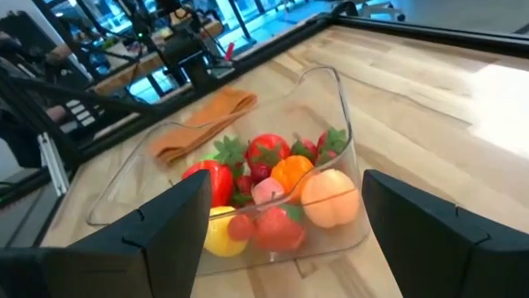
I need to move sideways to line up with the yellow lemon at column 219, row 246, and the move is 5.3 centimeters to the left.
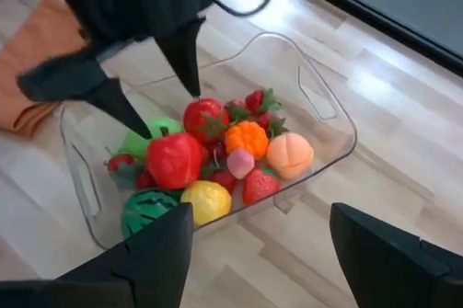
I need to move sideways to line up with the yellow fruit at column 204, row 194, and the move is 5.0 centimeters to the left.
